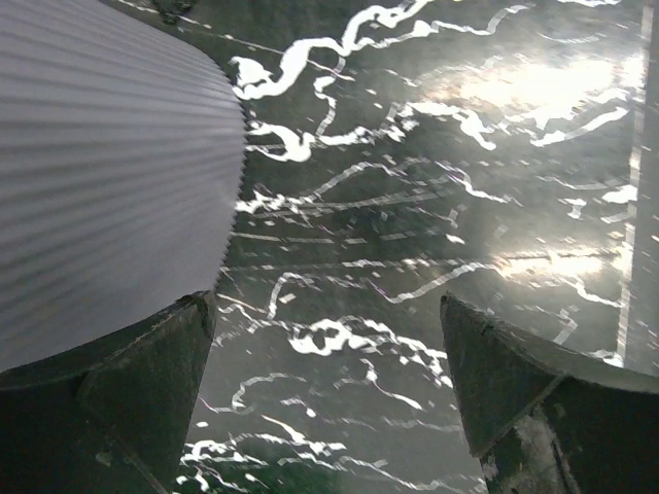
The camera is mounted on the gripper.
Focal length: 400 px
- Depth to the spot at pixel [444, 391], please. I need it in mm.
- approximately 264 millimeters
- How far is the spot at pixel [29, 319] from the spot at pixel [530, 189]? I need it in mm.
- approximately 227 millimeters
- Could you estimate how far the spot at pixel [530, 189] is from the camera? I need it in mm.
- approximately 217 millimeters
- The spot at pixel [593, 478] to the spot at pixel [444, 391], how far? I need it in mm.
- approximately 207 millimeters
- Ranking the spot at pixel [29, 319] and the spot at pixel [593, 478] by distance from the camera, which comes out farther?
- the spot at pixel [29, 319]
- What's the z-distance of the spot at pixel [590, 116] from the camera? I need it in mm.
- approximately 201 millimeters
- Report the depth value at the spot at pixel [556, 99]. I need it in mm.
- approximately 202 millimeters
